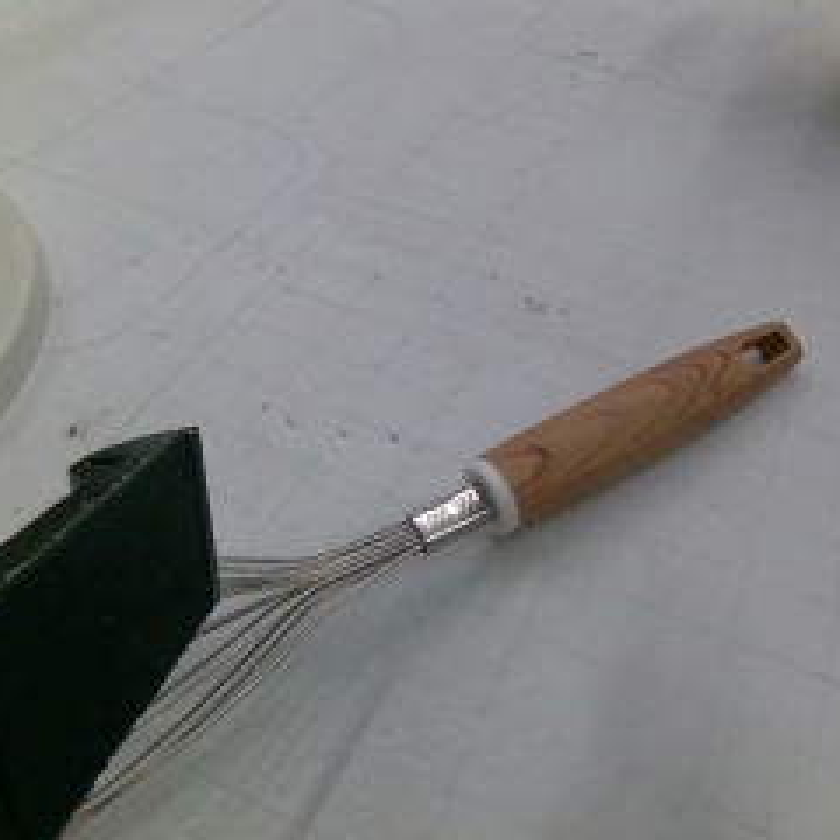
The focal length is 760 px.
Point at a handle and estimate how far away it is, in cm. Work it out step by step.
Location: (638, 421)
Edge pixels: (621, 383), (658, 458)
Apparent span = √((658 - 621)² + (458 - 383)²) = 84 px
Real span ≈ 2.3 cm
Distance from the camera = focal length × real span / apparent span = 760 × 2.3 / 84 = 20.8 cm
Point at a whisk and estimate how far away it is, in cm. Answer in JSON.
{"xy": [586, 446], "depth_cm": 19.7}
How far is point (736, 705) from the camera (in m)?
0.176
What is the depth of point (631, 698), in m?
0.176
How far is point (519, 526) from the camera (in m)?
0.190
